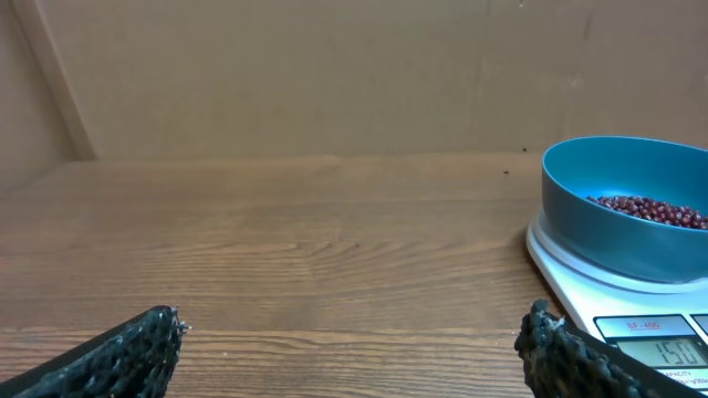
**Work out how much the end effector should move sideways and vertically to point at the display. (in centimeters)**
21.7 to the right, then 13.2 down

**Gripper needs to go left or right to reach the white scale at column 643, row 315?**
right

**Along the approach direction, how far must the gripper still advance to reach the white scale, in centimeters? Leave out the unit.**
13.4

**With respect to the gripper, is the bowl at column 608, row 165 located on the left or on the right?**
right

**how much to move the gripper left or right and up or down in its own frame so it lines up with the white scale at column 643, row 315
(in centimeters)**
21.9 to the right, then 12.5 down

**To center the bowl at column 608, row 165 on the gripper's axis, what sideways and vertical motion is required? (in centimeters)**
26.2 to the right, then 5.8 down

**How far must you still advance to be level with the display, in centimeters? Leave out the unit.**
10.5

